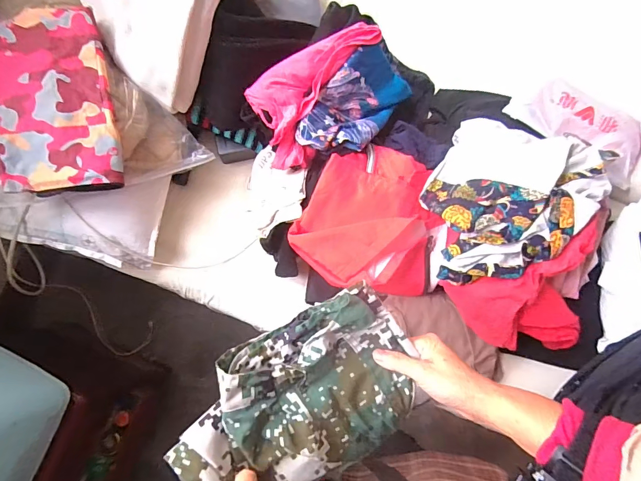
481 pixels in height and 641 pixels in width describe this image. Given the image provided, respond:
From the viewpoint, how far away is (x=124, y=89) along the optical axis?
699 millimetres

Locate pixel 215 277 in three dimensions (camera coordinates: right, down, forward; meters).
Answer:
(-0.221, 0.078, 0.810)

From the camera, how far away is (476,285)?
25.05 inches

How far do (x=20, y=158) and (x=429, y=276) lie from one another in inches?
28.38

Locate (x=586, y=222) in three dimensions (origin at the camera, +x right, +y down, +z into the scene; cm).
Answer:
(40.0, -2.7, 57.9)

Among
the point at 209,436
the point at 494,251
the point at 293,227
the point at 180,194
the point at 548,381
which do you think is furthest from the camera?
the point at 180,194

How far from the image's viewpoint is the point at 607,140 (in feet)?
2.407

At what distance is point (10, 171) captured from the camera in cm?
63.4

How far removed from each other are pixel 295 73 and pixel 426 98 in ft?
1.021

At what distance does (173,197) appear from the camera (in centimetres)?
84.7

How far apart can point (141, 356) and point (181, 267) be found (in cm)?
57.1

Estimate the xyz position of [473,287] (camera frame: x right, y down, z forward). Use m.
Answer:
(0.254, 0.078, 0.639)

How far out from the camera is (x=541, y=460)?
0.341 metres

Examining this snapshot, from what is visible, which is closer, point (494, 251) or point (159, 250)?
point (494, 251)

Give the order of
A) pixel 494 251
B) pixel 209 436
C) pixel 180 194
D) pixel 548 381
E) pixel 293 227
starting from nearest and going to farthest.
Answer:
pixel 209 436 < pixel 494 251 < pixel 293 227 < pixel 548 381 < pixel 180 194

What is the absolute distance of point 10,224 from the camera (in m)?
0.716

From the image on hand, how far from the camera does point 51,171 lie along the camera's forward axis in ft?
2.080

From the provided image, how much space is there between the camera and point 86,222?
71.1 cm

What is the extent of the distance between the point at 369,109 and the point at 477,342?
49.1 cm

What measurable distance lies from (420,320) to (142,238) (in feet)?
1.823

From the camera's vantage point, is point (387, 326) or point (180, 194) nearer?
point (387, 326)

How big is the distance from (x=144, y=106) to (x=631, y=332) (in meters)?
0.985

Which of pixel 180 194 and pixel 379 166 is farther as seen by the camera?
pixel 180 194
